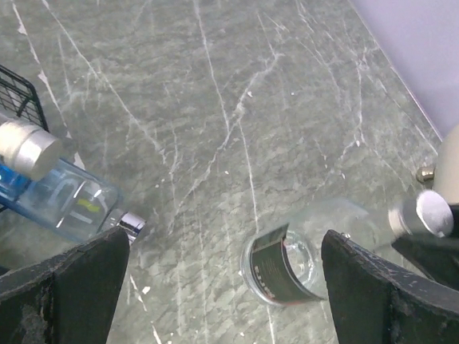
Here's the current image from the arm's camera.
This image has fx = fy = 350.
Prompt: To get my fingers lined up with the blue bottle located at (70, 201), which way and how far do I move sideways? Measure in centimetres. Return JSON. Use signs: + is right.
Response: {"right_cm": -14.5}

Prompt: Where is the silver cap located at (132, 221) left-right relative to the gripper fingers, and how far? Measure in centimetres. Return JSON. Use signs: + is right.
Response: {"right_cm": -9.4}

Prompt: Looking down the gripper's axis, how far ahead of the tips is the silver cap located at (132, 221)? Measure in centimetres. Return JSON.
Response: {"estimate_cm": 10.3}

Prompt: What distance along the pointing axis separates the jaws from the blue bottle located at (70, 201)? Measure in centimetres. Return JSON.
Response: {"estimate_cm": 10.7}

